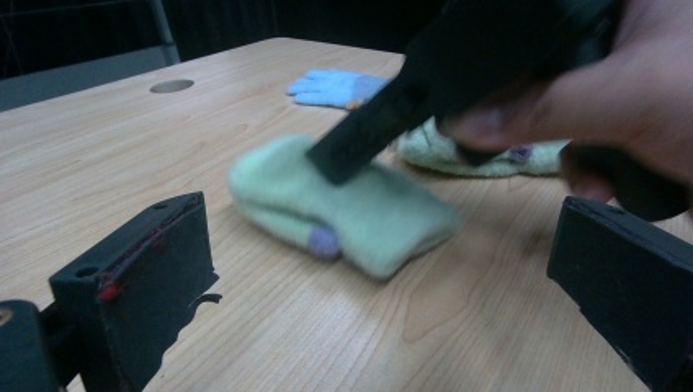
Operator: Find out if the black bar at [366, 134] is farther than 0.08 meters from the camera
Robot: Yep
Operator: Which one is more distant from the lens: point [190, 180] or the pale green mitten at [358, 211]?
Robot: Point [190, 180]
